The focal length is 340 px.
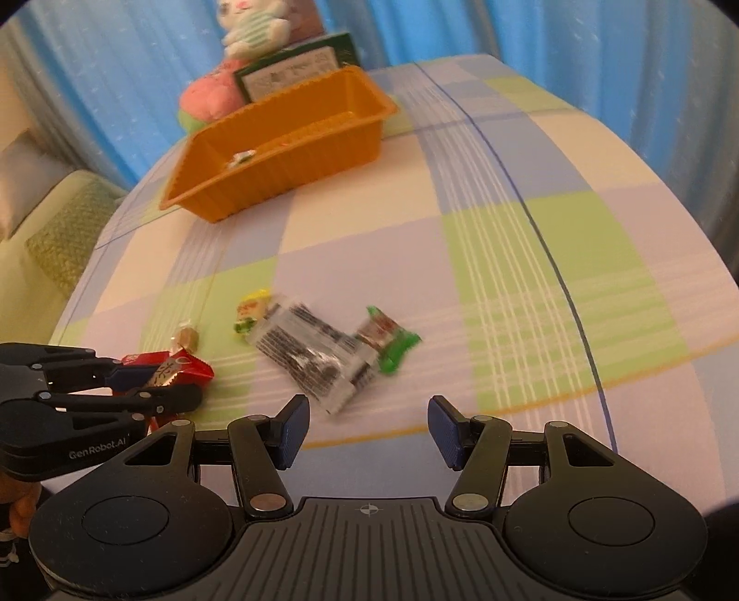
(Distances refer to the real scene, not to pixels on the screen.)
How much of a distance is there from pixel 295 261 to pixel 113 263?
346 millimetres

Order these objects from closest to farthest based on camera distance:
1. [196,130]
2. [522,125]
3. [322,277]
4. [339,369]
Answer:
1. [339,369]
2. [322,277]
3. [522,125]
4. [196,130]

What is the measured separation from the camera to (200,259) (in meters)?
0.34

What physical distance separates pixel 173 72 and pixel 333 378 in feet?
3.72

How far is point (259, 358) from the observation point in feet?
0.79

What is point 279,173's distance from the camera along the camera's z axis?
1.095ft

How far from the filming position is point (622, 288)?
191 millimetres

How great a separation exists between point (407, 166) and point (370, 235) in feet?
0.36

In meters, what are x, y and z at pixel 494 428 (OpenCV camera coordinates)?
(0.035, 0.030, 0.088)

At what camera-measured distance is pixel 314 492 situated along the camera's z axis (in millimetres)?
175

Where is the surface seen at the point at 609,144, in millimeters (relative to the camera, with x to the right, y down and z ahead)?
(273, -200, 283)

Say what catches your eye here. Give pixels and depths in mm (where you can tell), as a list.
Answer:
- green woven cushion [60, 236]
- white printed label [295, 69]: 438 mm

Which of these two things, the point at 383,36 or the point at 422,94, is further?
the point at 383,36

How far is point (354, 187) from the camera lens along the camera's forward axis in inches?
13.13

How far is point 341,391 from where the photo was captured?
191 mm

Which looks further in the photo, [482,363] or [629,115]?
[629,115]

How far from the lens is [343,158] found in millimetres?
341

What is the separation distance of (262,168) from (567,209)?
0.952 ft
